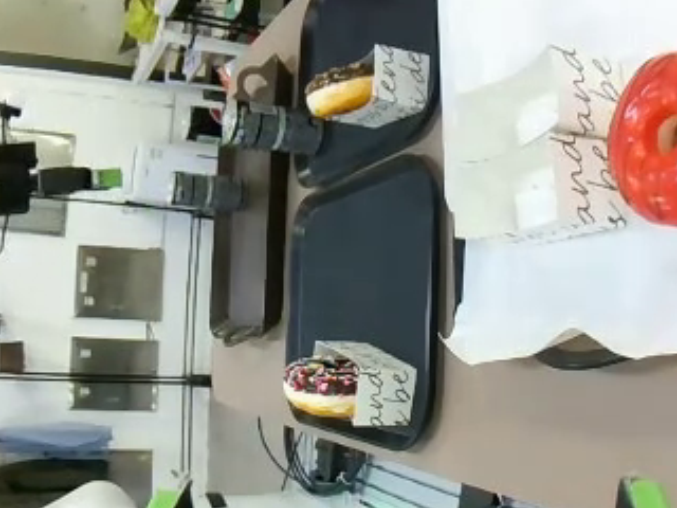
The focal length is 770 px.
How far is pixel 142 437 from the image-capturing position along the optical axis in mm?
4173

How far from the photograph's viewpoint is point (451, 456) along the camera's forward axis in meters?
0.594

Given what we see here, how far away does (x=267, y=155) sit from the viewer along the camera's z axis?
107.7 cm

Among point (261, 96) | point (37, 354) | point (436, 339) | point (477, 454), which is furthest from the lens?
point (37, 354)

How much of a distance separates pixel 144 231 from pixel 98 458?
4.280ft

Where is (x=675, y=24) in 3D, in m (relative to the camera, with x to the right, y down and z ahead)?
(0.184, -0.129, 0.382)

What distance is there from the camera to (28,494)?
3.875 m

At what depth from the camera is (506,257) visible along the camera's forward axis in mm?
524

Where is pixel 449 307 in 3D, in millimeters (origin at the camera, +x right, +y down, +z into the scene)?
(90, 44, 616)

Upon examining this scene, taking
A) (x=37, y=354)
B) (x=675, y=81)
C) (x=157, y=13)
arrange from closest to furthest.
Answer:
1. (x=675, y=81)
2. (x=157, y=13)
3. (x=37, y=354)

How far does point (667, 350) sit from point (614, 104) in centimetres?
15.4

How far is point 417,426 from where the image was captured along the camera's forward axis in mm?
624

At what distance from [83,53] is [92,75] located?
14.8 cm

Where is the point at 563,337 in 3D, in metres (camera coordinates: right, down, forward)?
(0.132, 0.048, 0.434)

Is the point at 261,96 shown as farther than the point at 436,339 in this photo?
Yes

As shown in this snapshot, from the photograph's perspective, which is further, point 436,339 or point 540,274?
point 436,339

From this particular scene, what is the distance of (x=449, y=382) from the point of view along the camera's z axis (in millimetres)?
606

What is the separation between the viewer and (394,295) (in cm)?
69.8

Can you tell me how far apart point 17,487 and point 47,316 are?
0.969 meters

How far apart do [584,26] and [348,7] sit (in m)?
0.460

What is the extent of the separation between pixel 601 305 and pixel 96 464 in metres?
4.074

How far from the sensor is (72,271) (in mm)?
4122

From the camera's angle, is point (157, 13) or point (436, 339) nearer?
point (436, 339)
